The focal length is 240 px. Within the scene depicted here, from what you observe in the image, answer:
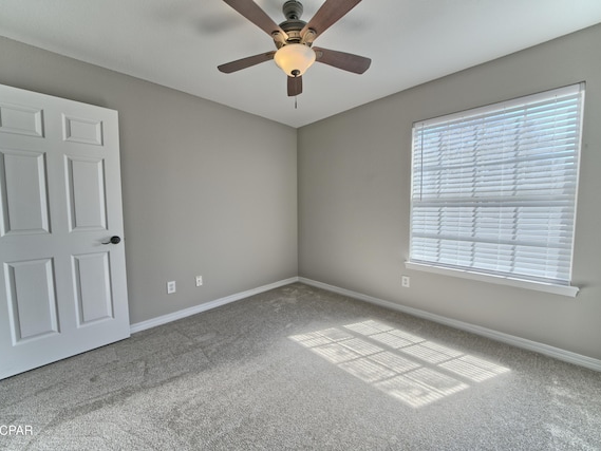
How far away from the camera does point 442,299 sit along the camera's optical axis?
100 inches

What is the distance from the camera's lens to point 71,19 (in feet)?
5.23

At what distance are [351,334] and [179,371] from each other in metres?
1.51

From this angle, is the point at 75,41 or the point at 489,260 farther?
the point at 489,260

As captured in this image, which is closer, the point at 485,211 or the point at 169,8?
the point at 169,8

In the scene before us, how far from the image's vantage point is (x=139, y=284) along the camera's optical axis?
2384 millimetres

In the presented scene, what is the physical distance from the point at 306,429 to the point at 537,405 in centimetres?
143

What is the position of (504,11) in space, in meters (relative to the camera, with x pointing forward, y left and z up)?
(1.62, -1.31, 1.39)

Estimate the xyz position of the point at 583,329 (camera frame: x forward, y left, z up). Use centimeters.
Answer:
(189, -212, -78)

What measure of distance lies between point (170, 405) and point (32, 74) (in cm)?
262

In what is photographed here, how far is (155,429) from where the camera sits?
4.36 ft

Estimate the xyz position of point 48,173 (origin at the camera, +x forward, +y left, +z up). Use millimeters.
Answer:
(1813, 1927, 394)

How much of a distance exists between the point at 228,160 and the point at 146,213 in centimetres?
113

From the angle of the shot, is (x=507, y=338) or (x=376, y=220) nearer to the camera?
(x=507, y=338)

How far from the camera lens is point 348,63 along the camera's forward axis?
167cm

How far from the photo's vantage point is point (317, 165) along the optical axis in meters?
3.60

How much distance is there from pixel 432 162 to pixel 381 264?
127 centimetres

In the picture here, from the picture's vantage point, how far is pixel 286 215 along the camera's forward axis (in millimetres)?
3792

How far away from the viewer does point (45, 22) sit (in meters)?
1.61

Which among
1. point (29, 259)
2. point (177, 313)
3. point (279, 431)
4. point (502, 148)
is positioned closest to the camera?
point (279, 431)

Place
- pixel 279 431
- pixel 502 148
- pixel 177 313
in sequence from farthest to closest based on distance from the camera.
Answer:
pixel 177 313
pixel 502 148
pixel 279 431

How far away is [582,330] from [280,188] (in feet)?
10.8

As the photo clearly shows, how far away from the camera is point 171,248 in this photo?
2595mm
